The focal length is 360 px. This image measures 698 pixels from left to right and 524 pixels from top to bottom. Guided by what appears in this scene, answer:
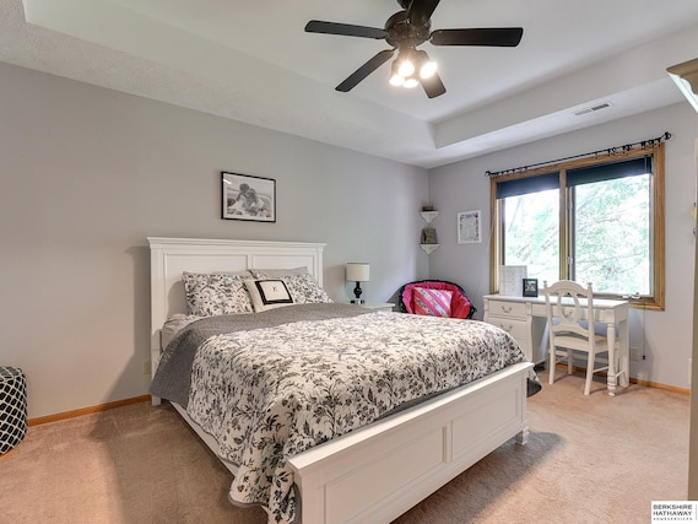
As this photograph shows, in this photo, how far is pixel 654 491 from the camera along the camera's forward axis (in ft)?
5.82

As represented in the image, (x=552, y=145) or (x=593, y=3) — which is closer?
(x=593, y=3)

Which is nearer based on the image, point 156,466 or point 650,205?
point 156,466

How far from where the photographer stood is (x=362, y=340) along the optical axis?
1.89m

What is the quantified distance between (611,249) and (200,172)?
395cm

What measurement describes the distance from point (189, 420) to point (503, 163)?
4.10 m

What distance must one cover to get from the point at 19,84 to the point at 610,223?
5002 millimetres

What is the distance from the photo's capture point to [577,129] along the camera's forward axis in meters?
3.69

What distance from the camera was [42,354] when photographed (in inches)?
99.8

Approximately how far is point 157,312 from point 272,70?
7.04 feet

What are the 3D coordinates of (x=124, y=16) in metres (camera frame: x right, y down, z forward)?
(-1.41, -1.54, 2.27)

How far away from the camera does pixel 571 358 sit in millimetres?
3572

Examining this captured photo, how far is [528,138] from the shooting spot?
3.92 m

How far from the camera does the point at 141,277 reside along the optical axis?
9.63 feet

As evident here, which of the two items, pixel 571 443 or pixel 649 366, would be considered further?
pixel 649 366

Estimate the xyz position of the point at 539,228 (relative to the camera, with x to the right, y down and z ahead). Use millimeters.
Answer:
(2162, -377, 4152)

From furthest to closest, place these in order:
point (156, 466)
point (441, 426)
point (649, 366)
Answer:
point (649, 366), point (156, 466), point (441, 426)

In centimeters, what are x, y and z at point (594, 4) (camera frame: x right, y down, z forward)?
(151, -159, 225)

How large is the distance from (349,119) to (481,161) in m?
2.01

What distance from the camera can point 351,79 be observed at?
2406 millimetres

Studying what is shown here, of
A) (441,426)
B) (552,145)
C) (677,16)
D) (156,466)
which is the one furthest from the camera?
(552,145)

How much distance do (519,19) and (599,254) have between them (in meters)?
2.42

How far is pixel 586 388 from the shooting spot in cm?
303
